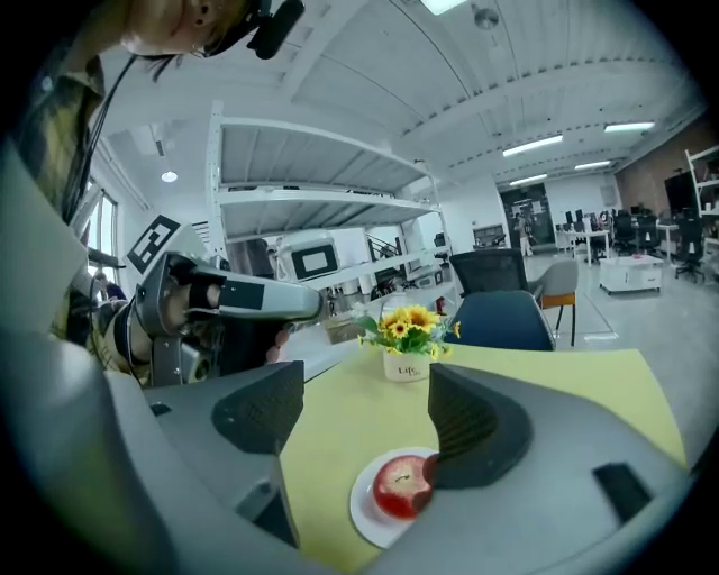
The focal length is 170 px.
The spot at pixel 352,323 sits 93.1 centimetres from the camera.
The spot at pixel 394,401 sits 32.2 centimetres from the camera.
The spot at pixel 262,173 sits 100.3 centimetres from the camera.
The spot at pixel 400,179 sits 169.7 centimetres from the camera.
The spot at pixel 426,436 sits 22.0 centimetres from the camera.
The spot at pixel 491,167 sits 340.9 centimetres from the camera.
